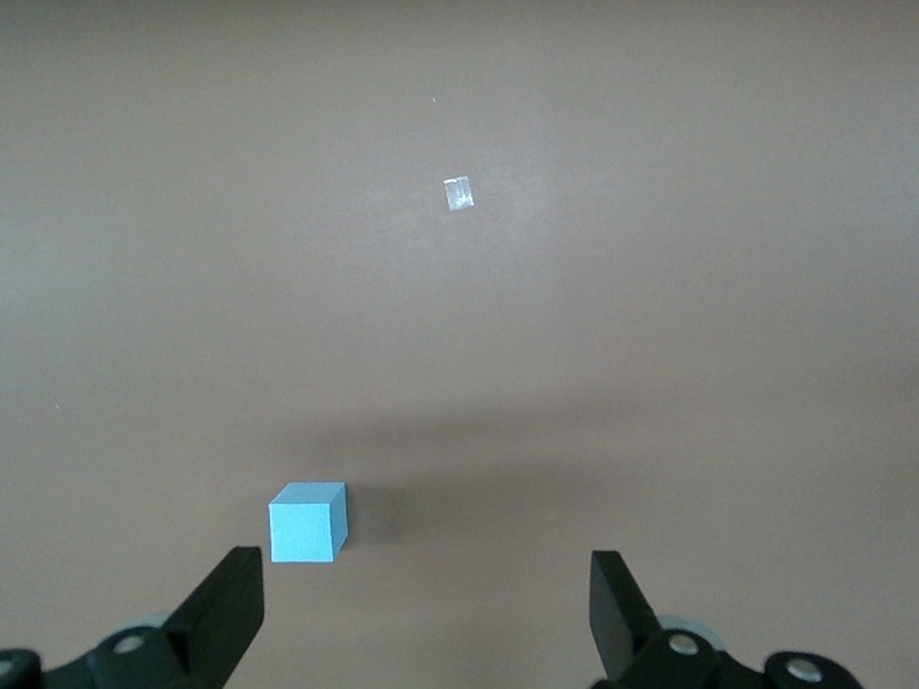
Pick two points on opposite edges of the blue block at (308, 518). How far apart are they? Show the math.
Actual span ≈ 7.9 cm
Edge pixels: (308, 483), (308, 561)
Span in pixels = 561 - 483 = 78 px
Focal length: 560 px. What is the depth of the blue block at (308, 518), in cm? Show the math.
Distance from the camera = focal length × actual span / span in pixels = 560 × 7.9 / 78 = 56.7 cm
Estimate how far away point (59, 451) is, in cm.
58.9
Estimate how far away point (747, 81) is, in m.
0.528
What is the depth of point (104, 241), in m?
0.558
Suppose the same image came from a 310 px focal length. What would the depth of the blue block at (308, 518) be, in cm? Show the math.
Distance from the camera = focal length × actual span / span in pixels = 310 × 7.9 / 78 = 31.4 cm
